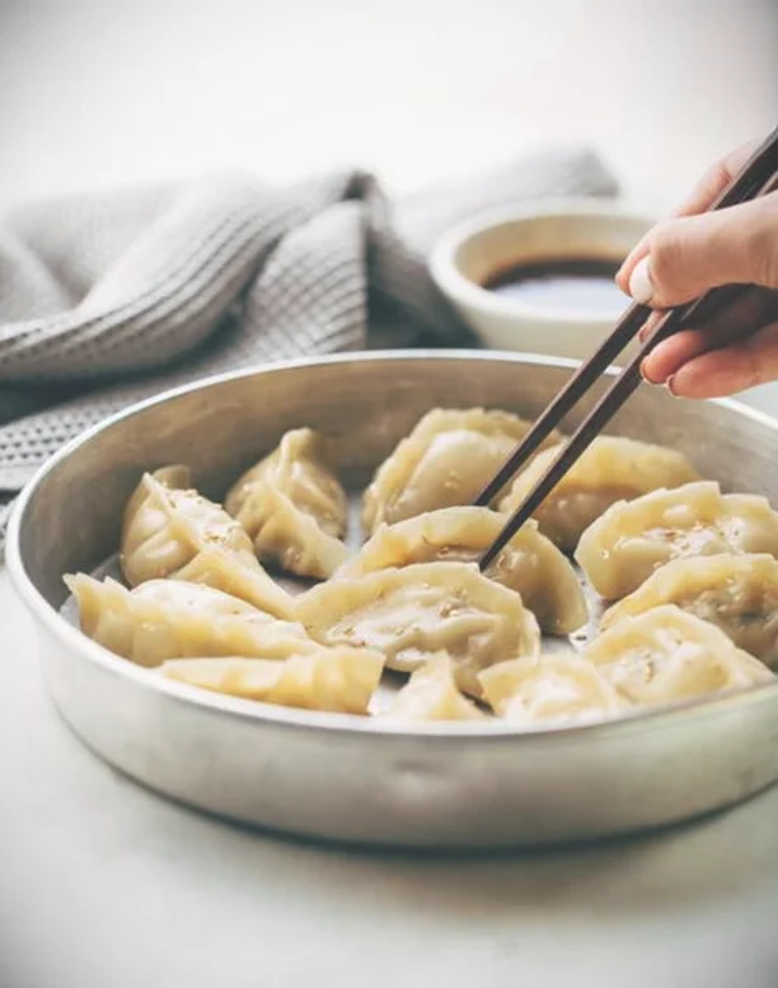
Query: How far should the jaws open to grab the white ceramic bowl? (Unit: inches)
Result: 3.8 in.
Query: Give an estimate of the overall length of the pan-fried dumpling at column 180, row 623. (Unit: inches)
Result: 3.2 in.
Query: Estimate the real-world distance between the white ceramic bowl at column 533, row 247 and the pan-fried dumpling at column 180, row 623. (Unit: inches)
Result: 12.9 in.
